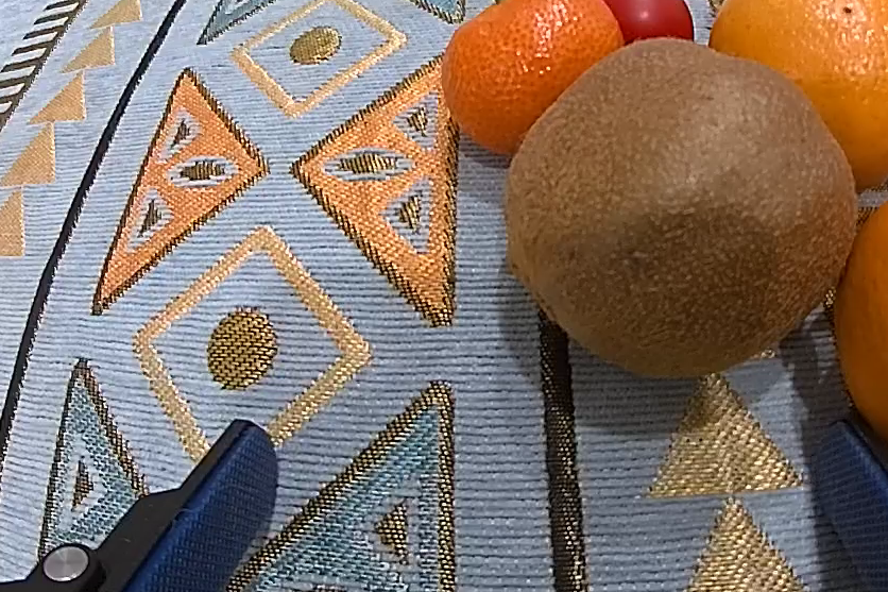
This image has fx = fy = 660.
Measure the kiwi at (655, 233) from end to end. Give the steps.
True span: about 5.4 cm
Endpoints: (561, 328), (799, 90)
Span in the image = sqrt((799 - 561)^2 + (328 - 90)^2) = 337 px
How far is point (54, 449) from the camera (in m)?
0.111
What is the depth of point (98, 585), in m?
0.061
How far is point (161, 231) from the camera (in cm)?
14.6
